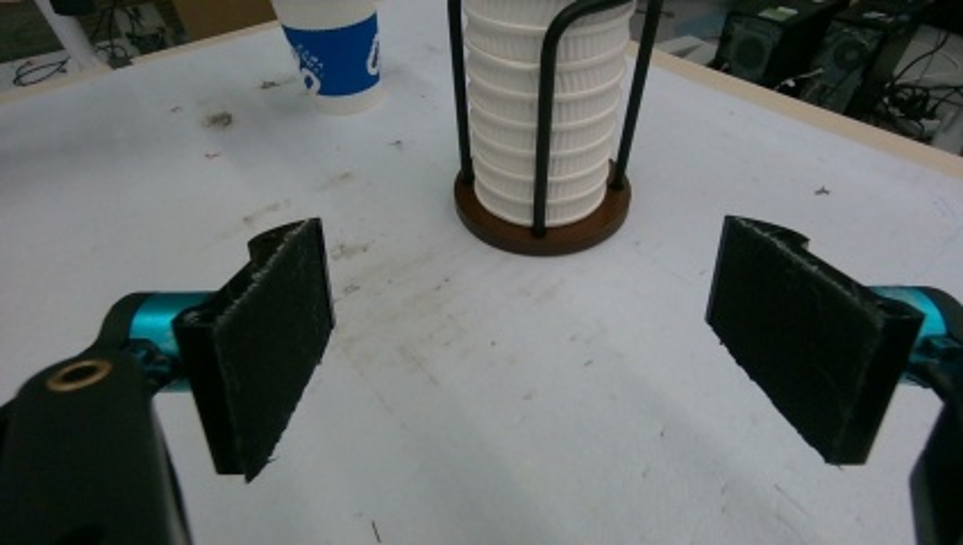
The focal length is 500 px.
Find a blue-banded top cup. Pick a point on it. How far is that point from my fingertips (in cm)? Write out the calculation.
Where the fingertips would meet: at (520, 300), depth ≈ 11.2 cm
Blue-banded top cup: at (330, 28), depth ≈ 34.6 cm
Ahead = object depth − fingertip depth = 34.6 − 11.2 = 23.4 cm
Right of the fingertips ≈ -11.5 cm
Down from the fingertips ≈ -17.8 cm
Distance = √(ahead² + right² + down²) = √(23.4² + (-11.5)² + (-17.8)²) = 31.6 cm
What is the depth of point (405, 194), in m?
0.318
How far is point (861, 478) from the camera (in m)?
0.184
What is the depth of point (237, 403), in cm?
7.1
